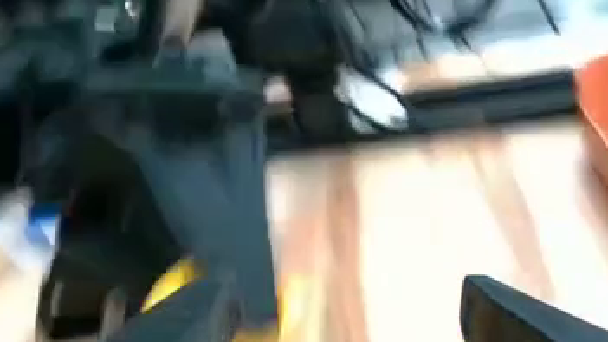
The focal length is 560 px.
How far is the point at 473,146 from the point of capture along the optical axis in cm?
52.4

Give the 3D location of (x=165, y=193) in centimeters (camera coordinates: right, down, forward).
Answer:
(-3.7, 0.6, 15.1)

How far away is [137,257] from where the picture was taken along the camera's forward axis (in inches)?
6.73

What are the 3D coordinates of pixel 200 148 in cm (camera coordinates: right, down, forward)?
(-3.1, -0.6, 16.6)

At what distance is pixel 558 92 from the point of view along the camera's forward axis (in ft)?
1.770

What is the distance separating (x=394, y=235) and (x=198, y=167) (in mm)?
308

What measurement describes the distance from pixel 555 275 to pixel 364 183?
0.184 metres

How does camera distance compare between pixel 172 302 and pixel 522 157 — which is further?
pixel 522 157

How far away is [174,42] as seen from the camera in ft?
0.567

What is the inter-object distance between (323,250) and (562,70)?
0.311m

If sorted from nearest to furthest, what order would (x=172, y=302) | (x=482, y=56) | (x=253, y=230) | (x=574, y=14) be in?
(x=172, y=302) → (x=253, y=230) → (x=482, y=56) → (x=574, y=14)

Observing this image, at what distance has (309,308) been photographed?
15.83 inches

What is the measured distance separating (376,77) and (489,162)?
14.5 centimetres

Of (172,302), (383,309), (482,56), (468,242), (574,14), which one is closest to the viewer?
(172,302)

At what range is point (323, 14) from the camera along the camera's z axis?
48.9 centimetres

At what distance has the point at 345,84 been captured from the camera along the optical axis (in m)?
0.561

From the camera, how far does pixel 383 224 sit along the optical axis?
461mm

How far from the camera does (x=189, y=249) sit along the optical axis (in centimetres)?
14.4

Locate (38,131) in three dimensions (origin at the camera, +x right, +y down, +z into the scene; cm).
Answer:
(-8.5, -1.3, 18.0)

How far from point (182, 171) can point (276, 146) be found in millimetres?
424

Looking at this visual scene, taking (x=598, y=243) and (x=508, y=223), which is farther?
(x=508, y=223)

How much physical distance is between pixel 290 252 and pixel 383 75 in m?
0.261

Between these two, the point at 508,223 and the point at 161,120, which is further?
the point at 508,223
